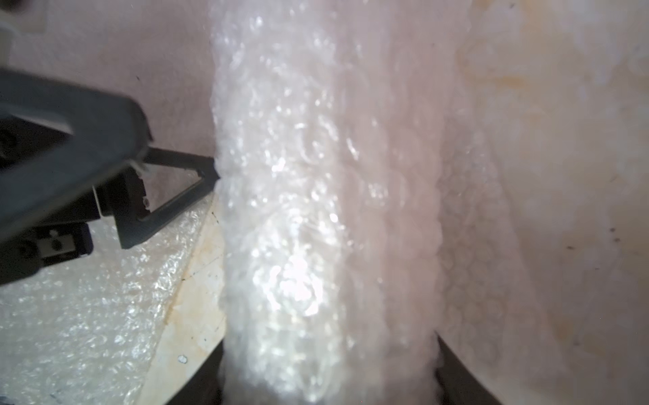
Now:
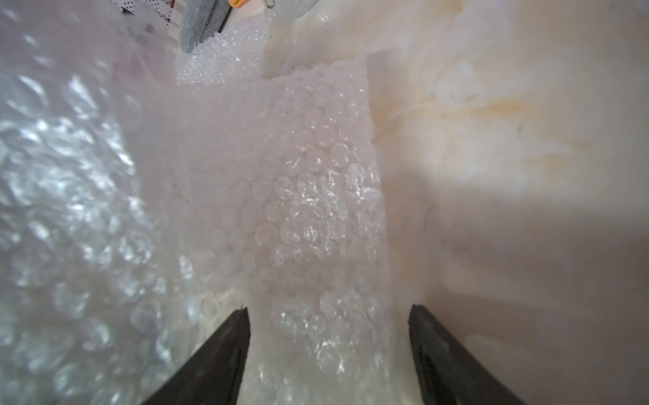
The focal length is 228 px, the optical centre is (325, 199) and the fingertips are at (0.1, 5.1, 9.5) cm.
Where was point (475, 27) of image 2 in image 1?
[499, 24]
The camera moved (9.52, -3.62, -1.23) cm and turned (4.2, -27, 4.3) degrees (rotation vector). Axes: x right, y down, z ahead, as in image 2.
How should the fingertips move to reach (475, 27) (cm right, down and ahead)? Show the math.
Same point in image 1: (499, 24)
Lens distortion: small
Corrected for the turn = (499, 24) rotated by (-4.2, 27, -4.3) degrees = (732, -91)
Disparity in x = 732 - 475 = 257 px
Pixels from centre = 732 - 325 = 407 px
Depth = (focal length · move right - pixels from centre · move ahead) / disparity = (228 · 9.52 - 407 · (-1.23)) / 257 = (2170.56 - (-500.61)) / 257 = 2671.17 / 257 = 10.4 cm
Right of the camera ≈ 6.9 cm
Down from the camera ≈ -7.4 cm
From the fingertips = (right, down, depth) - fingertips = (6.9, -7.4, 10.4) - (0.1, 5.1, 9.5) = (6.8, -12.5, 0.9) cm
Between the fingers? no
